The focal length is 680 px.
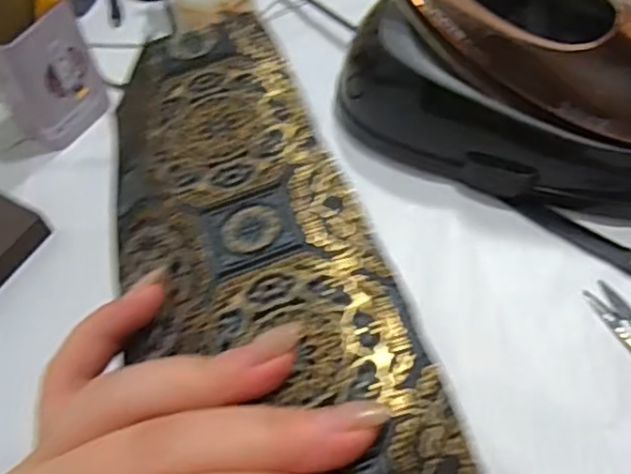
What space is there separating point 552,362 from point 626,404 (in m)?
0.052

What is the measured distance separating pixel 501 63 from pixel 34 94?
0.357 meters

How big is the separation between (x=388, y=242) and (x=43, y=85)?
29.4cm

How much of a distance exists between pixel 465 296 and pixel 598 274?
0.331ft

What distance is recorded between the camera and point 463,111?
543 mm

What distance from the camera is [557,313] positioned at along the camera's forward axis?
47.5cm

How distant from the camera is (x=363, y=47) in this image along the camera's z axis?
0.550 metres

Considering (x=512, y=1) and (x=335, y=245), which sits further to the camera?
(x=512, y=1)

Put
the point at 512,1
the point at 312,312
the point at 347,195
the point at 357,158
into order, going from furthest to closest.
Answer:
the point at 357,158 > the point at 512,1 > the point at 347,195 > the point at 312,312

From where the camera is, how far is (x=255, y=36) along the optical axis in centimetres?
27.2

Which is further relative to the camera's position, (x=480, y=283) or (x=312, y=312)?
(x=480, y=283)

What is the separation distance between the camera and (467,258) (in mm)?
503

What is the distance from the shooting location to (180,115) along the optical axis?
0.827 feet

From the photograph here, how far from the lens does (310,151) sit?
0.239 meters

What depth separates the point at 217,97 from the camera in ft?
0.838

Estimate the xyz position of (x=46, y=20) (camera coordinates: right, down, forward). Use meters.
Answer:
(-0.200, -0.164, 0.515)

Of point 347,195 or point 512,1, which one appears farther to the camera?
point 512,1

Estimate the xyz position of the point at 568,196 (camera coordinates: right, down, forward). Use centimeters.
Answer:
(20.2, -3.3, 52.5)

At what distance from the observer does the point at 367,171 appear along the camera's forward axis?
562 mm

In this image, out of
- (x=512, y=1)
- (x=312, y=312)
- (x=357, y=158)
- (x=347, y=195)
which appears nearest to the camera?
(x=312, y=312)

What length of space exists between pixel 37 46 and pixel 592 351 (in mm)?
459

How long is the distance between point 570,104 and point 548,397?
0.669ft

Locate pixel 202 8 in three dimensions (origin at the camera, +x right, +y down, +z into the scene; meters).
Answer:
(-0.100, -0.209, 0.618)
